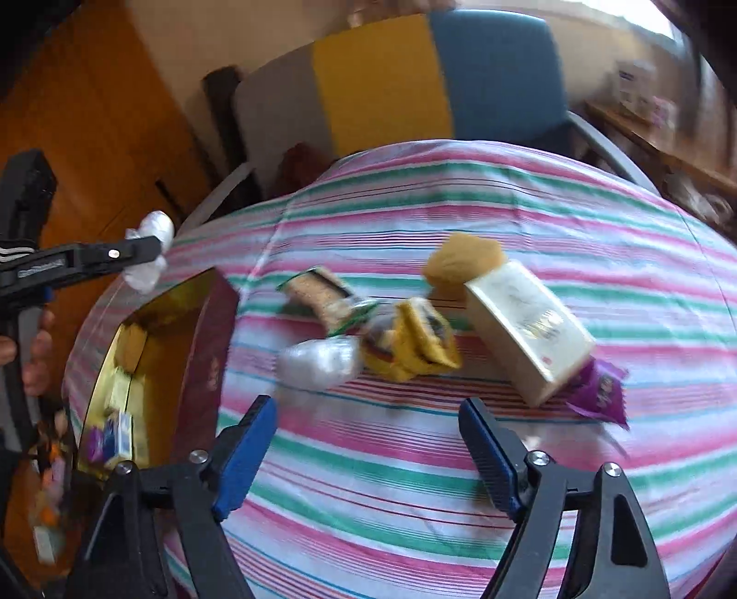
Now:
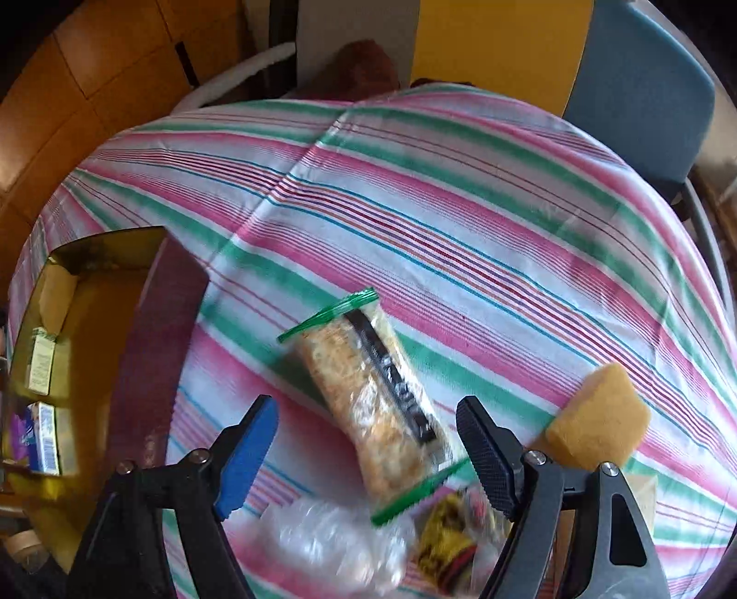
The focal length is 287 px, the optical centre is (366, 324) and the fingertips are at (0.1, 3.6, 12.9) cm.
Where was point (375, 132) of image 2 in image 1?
[309, 203]
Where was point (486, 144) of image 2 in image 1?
[366, 181]
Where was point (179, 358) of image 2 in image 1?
[228, 335]
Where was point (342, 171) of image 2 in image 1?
[297, 228]
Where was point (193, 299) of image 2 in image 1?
[233, 309]
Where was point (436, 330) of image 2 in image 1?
[357, 269]
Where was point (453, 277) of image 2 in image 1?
[361, 247]
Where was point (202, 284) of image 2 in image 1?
[237, 300]
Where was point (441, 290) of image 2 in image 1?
[356, 254]
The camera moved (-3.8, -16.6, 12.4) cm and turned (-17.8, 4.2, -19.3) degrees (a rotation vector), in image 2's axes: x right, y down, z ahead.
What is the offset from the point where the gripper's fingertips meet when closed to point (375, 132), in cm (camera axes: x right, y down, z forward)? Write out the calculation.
Same point in image 1: (309, 203)
Lens distortion: too large to triangulate
Depth ≈ 21.9 cm
Right of the camera ≈ 0.8 cm
Down from the camera ≈ -17.5 cm
Offset = (right, down, depth) − fingertips = (0.8, -17.5, 21.9) − (0.1, 3.6, 12.9) = (0.7, -21.1, 9.0) cm
Is that point where the fingertips would close? no
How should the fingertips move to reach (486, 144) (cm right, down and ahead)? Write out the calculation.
Same point in image 1: (366, 181)
Lens distortion: too large to triangulate
Depth ≈ 19.1 cm
Right of the camera ≈ 10.1 cm
Down from the camera ≈ -15.1 cm
Offset = (right, down, depth) − fingertips = (10.1, -15.1, 19.1) − (0.1, 3.6, 12.9) = (10.0, -18.7, 6.2) cm
Is that point where the fingertips would close? no
